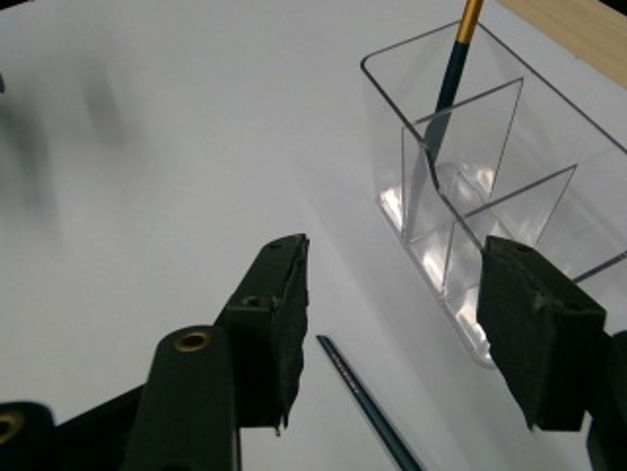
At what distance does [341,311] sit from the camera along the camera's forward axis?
0.784ft

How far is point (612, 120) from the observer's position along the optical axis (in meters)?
0.281

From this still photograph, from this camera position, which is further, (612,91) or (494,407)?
(612,91)

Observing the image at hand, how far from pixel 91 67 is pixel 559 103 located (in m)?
0.412

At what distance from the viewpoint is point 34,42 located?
0.455 metres

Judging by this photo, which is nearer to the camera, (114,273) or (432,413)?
(432,413)

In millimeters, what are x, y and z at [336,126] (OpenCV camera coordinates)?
(17, -81, 316)

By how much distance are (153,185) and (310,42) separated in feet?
0.606

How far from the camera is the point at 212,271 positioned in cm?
27.0

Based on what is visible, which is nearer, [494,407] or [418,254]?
[494,407]

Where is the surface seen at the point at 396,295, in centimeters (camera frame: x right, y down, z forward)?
(4.7, 3.4, 23.7)

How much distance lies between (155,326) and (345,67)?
24.4 cm

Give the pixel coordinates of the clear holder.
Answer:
[563,210]

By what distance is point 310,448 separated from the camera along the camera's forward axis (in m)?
0.205

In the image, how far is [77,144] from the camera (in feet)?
1.189

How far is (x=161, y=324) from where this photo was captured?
25.8 cm

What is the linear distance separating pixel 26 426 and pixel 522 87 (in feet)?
0.652

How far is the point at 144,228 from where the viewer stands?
30.1 cm
